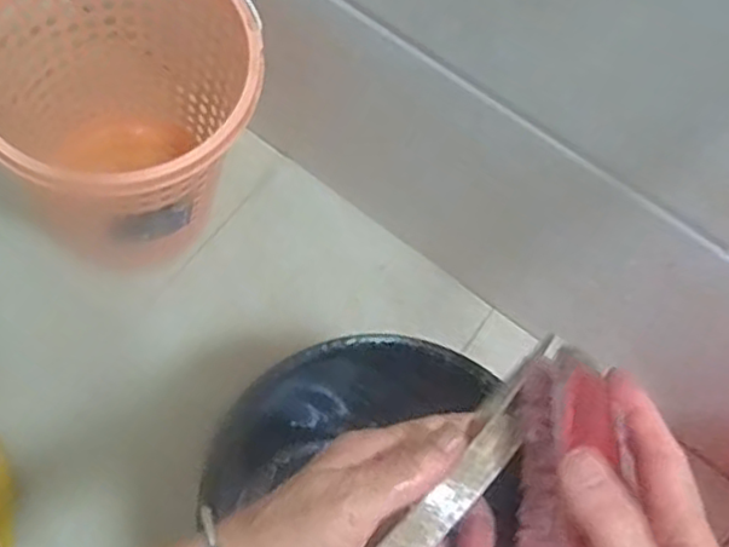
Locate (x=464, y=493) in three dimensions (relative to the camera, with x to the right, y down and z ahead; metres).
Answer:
(0.039, 0.092, 0.335)

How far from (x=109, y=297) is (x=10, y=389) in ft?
0.489

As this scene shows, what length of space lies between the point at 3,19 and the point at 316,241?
40.2 cm

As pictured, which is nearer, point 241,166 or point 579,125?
point 579,125

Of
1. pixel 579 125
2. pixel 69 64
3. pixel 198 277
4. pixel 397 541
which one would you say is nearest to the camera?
pixel 397 541

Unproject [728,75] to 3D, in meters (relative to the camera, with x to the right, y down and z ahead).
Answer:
(0.228, -0.127, 0.549)

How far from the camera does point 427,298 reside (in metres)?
0.903

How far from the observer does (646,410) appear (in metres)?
0.351

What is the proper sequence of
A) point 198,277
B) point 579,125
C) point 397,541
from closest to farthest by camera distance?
point 397,541 → point 579,125 → point 198,277

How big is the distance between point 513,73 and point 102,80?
44.6 centimetres

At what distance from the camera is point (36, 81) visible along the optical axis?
75.8cm

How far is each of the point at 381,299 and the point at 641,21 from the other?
43.2 centimetres

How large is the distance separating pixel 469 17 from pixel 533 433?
1.342 feet

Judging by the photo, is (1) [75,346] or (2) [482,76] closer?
(2) [482,76]

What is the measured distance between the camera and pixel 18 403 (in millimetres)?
780

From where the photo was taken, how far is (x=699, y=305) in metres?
0.725

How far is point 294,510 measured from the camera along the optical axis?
0.306m

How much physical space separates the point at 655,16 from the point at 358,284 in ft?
1.451

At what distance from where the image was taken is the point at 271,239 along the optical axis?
88.7 cm

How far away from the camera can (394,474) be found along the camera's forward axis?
1.032 ft

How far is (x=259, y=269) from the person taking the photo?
872 millimetres

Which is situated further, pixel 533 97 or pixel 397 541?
pixel 533 97

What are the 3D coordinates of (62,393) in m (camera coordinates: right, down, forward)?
(-0.327, 0.130, 0.787)
